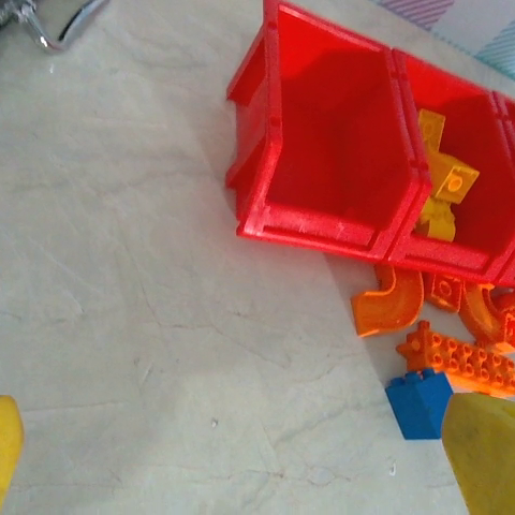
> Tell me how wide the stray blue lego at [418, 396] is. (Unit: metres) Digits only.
0.042
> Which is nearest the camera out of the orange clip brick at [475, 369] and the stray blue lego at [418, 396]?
stray blue lego
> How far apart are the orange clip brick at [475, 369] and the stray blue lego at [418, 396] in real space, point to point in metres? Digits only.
0.081
